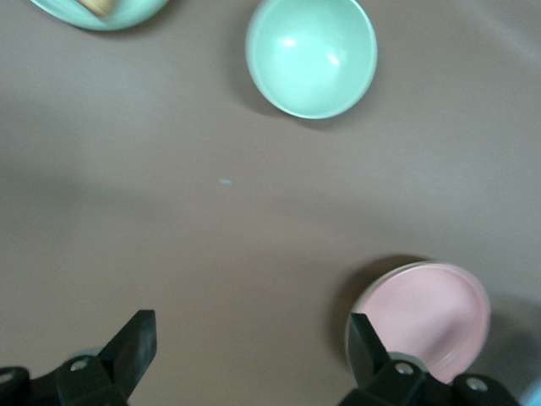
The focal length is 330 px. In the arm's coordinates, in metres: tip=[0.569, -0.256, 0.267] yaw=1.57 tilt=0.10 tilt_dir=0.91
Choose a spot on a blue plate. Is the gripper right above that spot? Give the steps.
Blue plate: at (128, 13)
Going straight down, the gripper lands at: (249, 224)
Offset right in the picture ≈ -0.126 m
Offset up in the picture ≈ 0.247 m
Picture right, in the arm's axes = (cos(yaw), sin(yaw)) = (cos(1.57), sin(1.57)) = (0.001, 1.000)
Picture up, in the arm's axes = (-sin(yaw), cos(yaw)) = (-1.000, 0.001)
Move = offset right · picture right + offset up · picture up = -0.126 · (0.001, 1.000) + 0.247 · (-1.000, 0.001) = (-0.247, -0.126) m
New position = tip + move = (0.569, -0.256) + (-0.247, -0.126) = (0.322, -0.382) m
Length of the move = √((-0.247)² + (-0.126)²) = 0.277 m
Lined up (within 0.02 m)? 0.277 ≥ 0.02, so no
